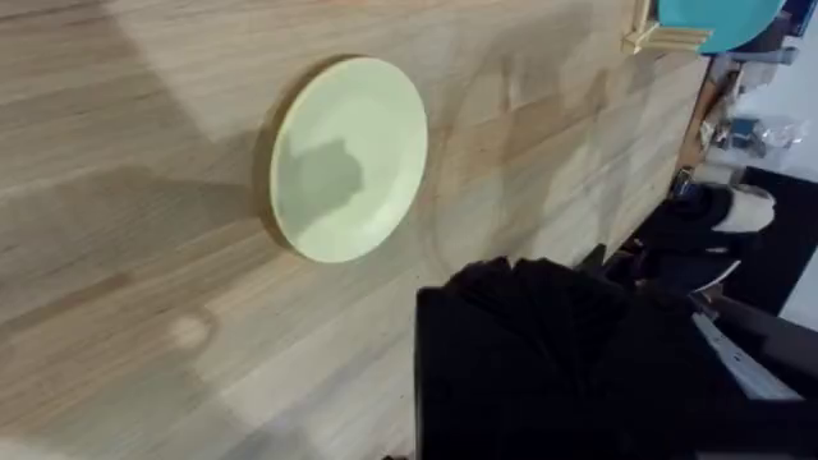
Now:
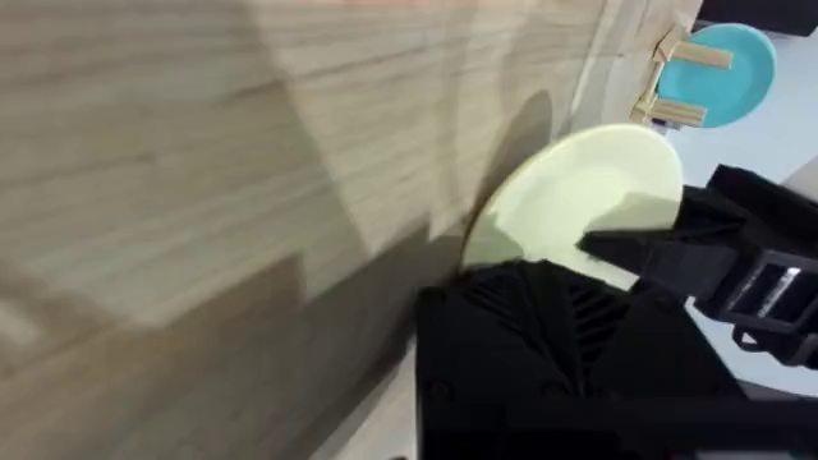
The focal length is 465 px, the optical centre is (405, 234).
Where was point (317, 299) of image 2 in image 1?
[69, 180]
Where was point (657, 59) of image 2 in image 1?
out of view
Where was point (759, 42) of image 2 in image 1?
out of view
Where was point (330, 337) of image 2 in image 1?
[104, 213]
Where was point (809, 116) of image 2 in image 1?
out of view
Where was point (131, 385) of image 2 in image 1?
out of view
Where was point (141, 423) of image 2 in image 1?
out of view
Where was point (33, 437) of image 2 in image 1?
out of view
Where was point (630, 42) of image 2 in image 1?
out of view
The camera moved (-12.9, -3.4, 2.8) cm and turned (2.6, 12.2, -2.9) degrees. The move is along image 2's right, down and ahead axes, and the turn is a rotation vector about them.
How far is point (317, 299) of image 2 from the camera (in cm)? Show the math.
In image 1: (69, 180)
Lens distortion: small
Without the rotation = (69, 180) rotated by (-2.6, -12.2, 2.9) degrees = (-106, 169)
Disparity in x = -106 - 317 = -423 px
Pixels from centre = -106 - 405 = -511 px
Depth = (focal length * move right - pixels from centre * move ahead) / disparity = (465 * (-12.9) - (-511) * 2.8) / (-423) = (-5998.5 - (-1430.8)) / (-423) = -4567.7 / (-423) = 10.8 cm
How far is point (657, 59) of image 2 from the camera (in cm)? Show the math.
In image 1: out of view, so can't triangulate
Estimated depth ≈ 51.0 cm
